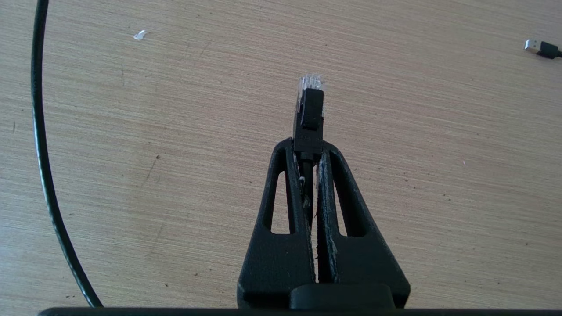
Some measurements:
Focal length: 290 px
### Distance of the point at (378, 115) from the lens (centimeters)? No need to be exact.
Approx. 28 centimeters.

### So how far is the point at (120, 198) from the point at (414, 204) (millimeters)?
Approx. 257 millimeters.

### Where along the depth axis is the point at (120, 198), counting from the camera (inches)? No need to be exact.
Approx. 9 inches.

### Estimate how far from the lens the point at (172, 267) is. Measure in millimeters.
Approx. 232 millimeters.

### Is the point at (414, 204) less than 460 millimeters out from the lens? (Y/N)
Y.

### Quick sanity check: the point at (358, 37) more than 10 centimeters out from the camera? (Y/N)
Y.

